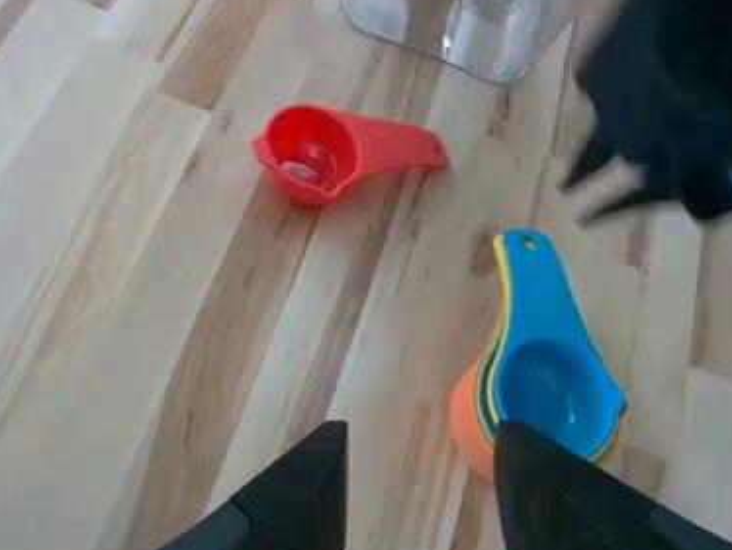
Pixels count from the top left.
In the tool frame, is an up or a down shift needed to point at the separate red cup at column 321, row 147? Move up.
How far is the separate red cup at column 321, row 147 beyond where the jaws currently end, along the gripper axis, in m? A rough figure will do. 0.33 metres forward.
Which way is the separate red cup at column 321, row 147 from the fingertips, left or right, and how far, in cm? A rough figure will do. Maybe 4 centimetres to the left.
